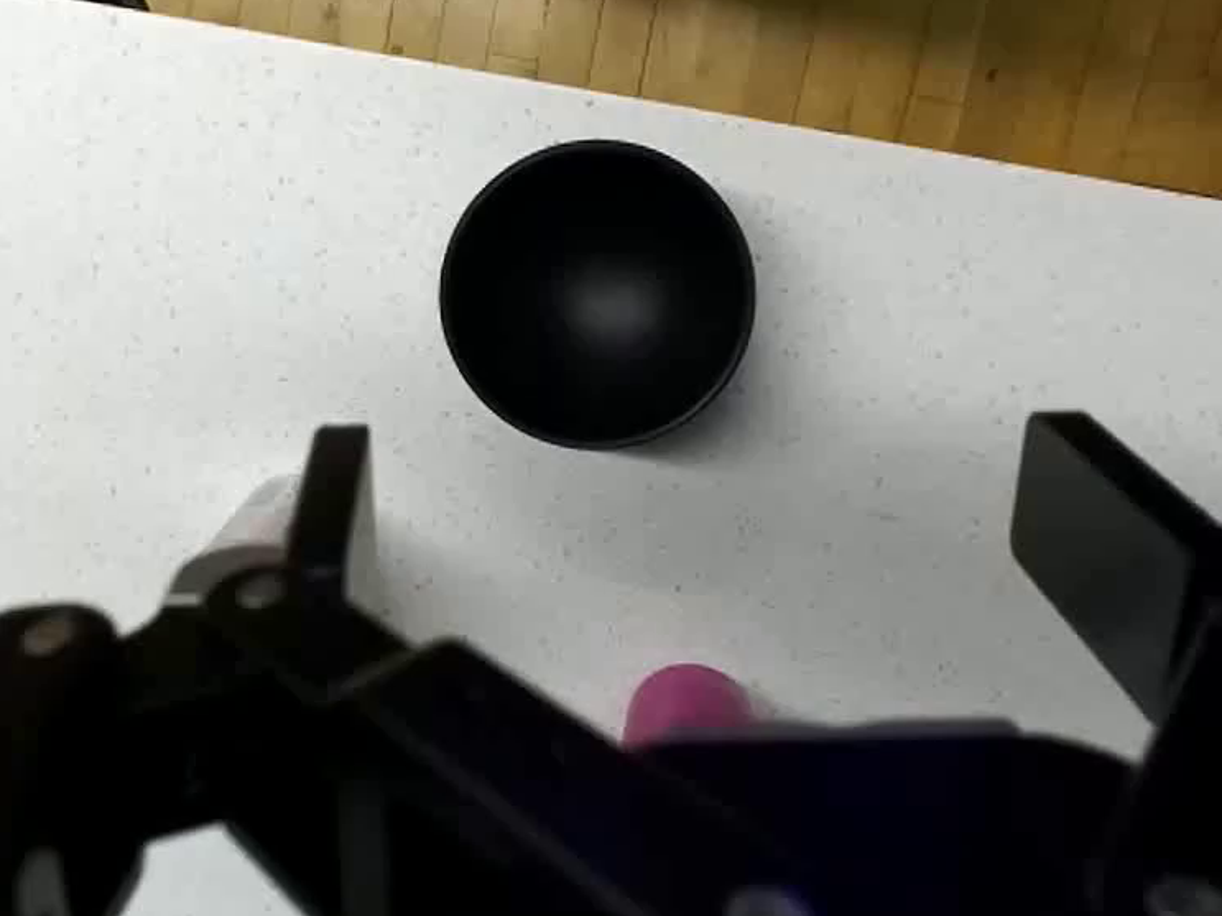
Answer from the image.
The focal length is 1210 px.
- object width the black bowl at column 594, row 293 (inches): 5
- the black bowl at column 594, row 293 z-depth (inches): 21
